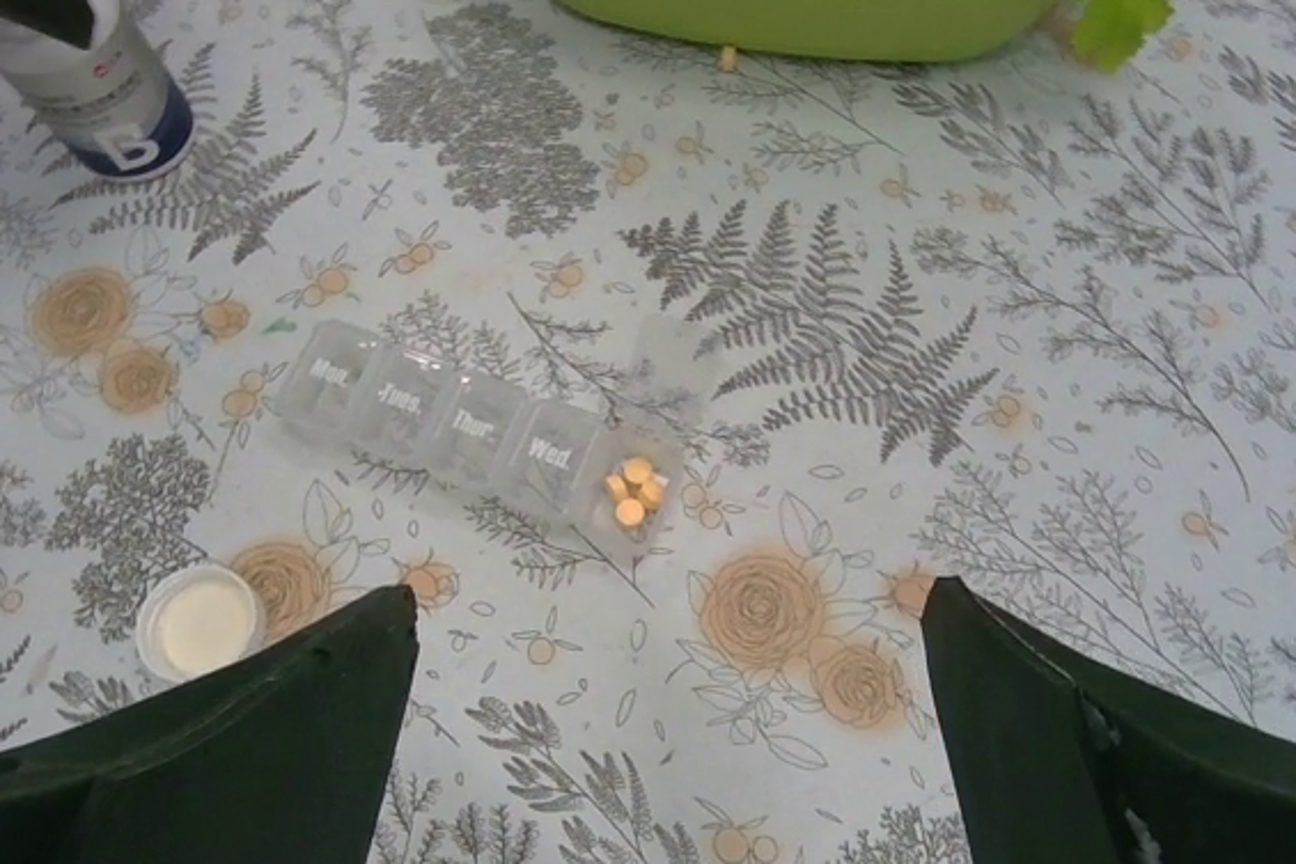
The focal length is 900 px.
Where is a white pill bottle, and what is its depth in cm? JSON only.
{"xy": [106, 97], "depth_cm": 33.4}
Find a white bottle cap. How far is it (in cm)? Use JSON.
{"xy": [203, 619], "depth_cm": 30.9}
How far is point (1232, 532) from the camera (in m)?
0.32
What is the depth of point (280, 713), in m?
0.10
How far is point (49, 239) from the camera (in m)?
0.36
